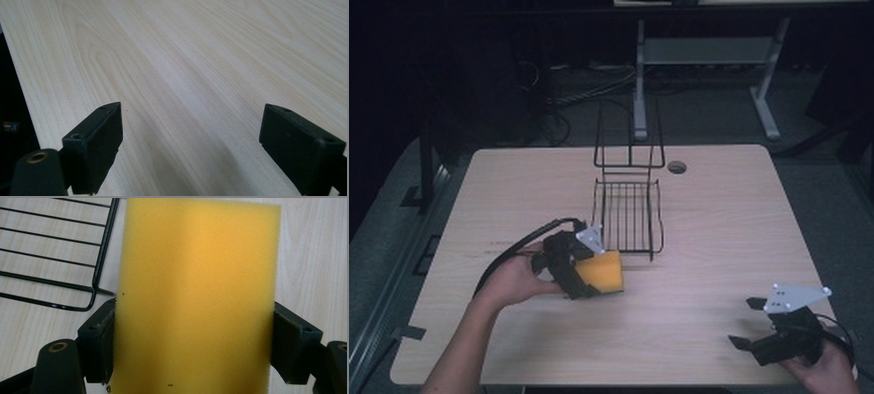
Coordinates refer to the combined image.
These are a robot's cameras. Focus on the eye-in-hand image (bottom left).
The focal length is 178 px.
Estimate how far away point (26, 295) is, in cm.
17.3
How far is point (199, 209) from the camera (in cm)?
6.9
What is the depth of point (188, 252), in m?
0.069
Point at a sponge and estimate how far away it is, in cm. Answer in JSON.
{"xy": [196, 299], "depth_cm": 7.1}
